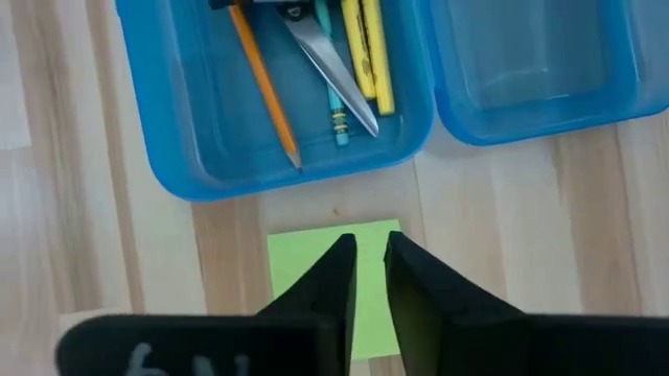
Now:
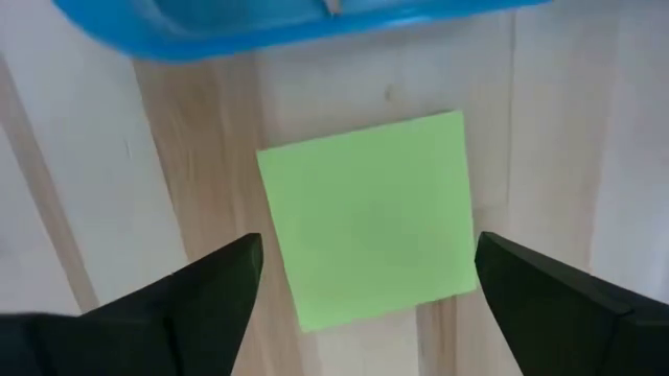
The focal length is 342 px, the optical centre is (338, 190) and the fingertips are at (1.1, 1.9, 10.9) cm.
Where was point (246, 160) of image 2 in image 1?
[248, 250]
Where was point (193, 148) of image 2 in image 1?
[218, 243]
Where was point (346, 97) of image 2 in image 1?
[310, 214]
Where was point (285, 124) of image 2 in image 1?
[274, 228]
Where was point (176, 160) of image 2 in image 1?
[206, 249]
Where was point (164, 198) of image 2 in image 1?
[196, 270]
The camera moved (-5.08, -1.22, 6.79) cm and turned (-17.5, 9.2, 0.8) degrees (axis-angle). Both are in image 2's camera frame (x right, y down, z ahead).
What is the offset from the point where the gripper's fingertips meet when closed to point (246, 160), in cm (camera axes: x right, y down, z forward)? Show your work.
In image 1: (248, 250)
Lens distortion: small
With the camera's turn undone = (248, 250) rotated by (17.5, -9.2, -0.8) degrees = (187, 147)
Disparity in x = 187 - 246 = -59 px
Pixels from centre = 187 - 338 = -151 px
Depth = (focal length × move right - pixels from centre × move ahead) / disparity = (342 × (-5.08) - (-151) × 6.79) / (-59) = (-1737.36 - (-1025.29)) / (-59) = -712.07 / (-59) = 12.1 cm
Right of the camera = (x - centre x) × depth / focal length = (246 - 338) × 12.1 / 342 = -3.3 cm
Down from the camera = (y - centre y) × depth / focal length = (160 - 190) × 12.1 / 342 = -1.1 cm
From the fingertips = (right, down, depth) - fingertips = (-3.3, -1.1, 12.1) - (1.1, 1.9, 10.9) = (-4.4, -3.0, 1.2) cm
Between the fingers? no
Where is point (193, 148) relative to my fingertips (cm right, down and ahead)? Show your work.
In image 1: (218, 243)
Lens distortion: small
With the camera's turn undone = (218, 243) rotated by (17.5, -9.2, -0.8) degrees = (152, 140)
Disparity in x = 152 - 193 = -41 px
Pixels from centre = 152 - 338 = -186 px
Depth = (focal length × move right - pixels from centre × move ahead) / disparity = (342 × (-5.08) - (-186) × 6.79) / (-41) = (-1737.36 - (-1262.94)) / (-41) = -474.42 / (-41) = 11.6 cm
Right of the camera = (x - centre x) × depth / focal length = (193 - 338) × 11.6 / 342 = -4.9 cm
Down from the camera = (y - centre y) × depth / focal length = (148 - 190) × 11.6 / 342 = -1.4 cm
From the fingertips = (right, down, depth) - fingertips = (-4.9, -1.4, 11.6) - (1.1, 1.9, 10.9) = (-6.0, -3.3, 0.7) cm
Between the fingers? no
